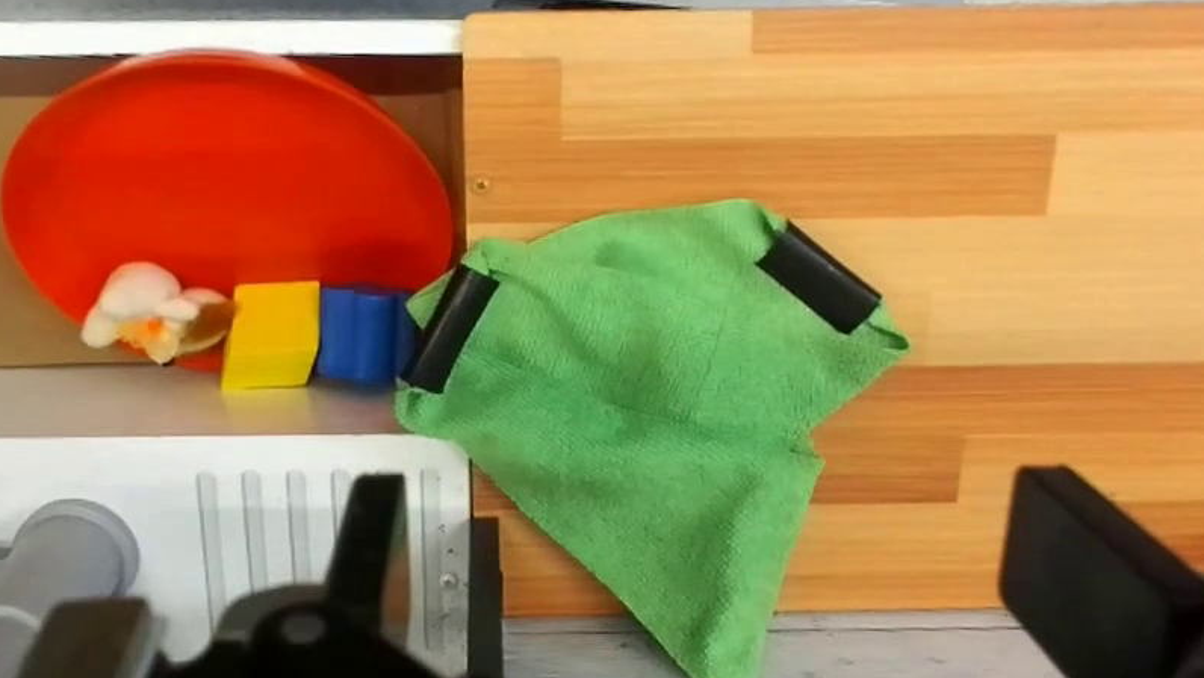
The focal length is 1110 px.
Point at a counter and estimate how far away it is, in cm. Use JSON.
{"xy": [1144, 301], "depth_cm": 47.9}
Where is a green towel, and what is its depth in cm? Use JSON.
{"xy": [661, 407], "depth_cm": 45.6}
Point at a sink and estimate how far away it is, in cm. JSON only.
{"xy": [11, 38], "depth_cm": 47.7}
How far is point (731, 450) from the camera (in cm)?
45.6
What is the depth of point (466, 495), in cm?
48.2
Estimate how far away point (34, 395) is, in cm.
50.6
